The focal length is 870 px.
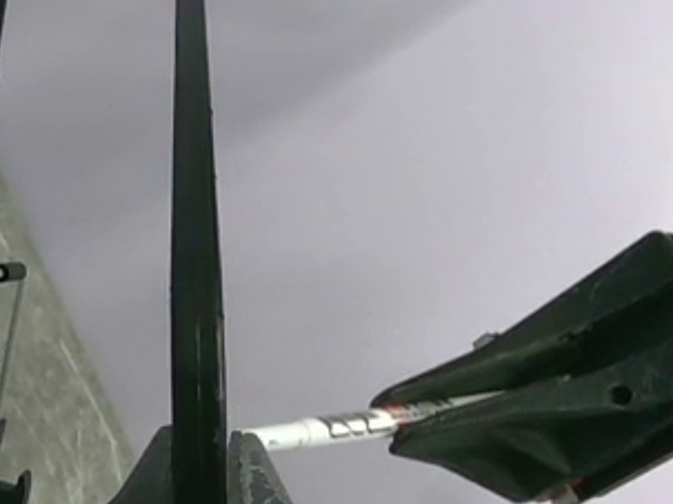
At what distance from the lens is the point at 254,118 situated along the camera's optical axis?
78.4cm

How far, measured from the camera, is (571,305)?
12.81 inches

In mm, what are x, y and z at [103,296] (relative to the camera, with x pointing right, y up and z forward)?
(-216, -41, 789)

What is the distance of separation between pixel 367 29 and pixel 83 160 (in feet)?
0.917

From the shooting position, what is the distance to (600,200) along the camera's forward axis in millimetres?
764

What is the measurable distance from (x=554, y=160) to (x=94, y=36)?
0.422m

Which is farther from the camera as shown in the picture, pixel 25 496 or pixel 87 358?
pixel 87 358

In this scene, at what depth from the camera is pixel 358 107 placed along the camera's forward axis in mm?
779

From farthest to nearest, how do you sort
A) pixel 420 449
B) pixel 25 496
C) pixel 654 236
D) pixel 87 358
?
pixel 87 358
pixel 25 496
pixel 654 236
pixel 420 449

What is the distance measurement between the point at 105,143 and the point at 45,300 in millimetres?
162

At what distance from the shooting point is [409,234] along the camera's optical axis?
0.773 m

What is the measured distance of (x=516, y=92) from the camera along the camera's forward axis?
77.1cm

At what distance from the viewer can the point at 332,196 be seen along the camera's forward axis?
0.778 metres

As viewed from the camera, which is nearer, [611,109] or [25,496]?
[25,496]

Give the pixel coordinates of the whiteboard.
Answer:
[187,140]

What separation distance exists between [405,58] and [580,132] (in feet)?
0.527

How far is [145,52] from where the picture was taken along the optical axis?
2.601ft

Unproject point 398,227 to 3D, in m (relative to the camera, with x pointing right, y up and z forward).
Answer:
(0.052, 0.020, 0.774)
